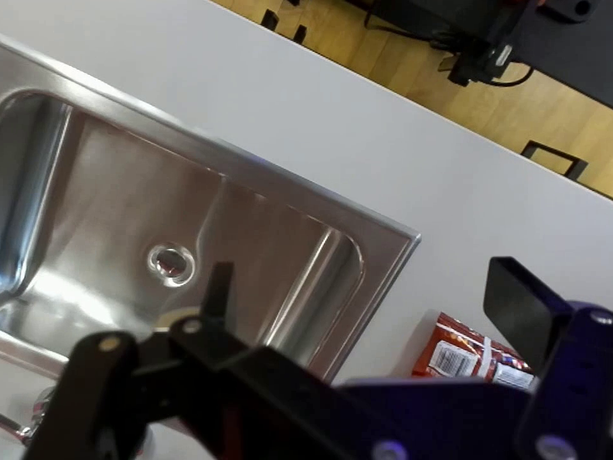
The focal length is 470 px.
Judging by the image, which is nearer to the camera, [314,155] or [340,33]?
[314,155]

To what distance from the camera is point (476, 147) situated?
467mm

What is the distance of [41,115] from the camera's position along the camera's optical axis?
516 millimetres

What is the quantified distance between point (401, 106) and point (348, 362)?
11.56 inches

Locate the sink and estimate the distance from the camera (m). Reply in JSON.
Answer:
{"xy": [387, 255], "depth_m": 0.503}

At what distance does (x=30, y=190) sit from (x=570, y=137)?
3.956ft

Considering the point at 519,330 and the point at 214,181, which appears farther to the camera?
the point at 214,181

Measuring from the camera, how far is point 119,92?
0.45 m

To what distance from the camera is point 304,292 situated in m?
0.62

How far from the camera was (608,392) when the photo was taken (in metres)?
0.09

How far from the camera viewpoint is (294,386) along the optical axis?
8.5cm

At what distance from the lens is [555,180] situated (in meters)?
0.48

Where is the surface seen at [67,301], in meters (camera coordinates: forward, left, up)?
(0.632, 0.335, -0.101)

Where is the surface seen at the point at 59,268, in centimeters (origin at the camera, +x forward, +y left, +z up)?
(62.8, 34.5, -5.4)

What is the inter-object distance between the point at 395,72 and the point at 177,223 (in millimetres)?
789

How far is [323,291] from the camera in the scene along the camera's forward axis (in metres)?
0.59

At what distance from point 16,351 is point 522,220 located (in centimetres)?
59.8

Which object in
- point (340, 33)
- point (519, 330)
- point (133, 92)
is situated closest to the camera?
point (519, 330)

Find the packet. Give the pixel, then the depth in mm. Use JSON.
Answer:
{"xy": [454, 354], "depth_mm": 512}
